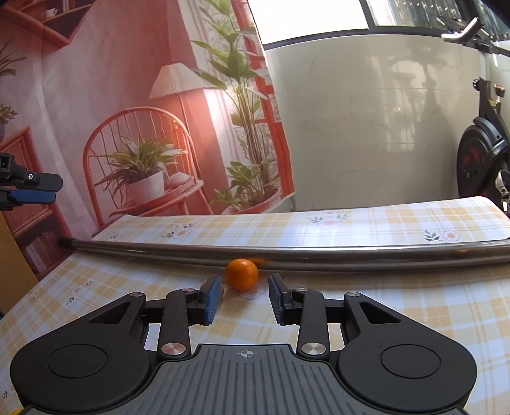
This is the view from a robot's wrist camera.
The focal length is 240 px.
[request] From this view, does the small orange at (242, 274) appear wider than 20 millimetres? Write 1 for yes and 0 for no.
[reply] 1
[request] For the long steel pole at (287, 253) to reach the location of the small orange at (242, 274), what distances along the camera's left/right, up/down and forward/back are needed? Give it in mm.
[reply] left by 50 millimetres, down by 21 millimetres and back by 10 millimetres
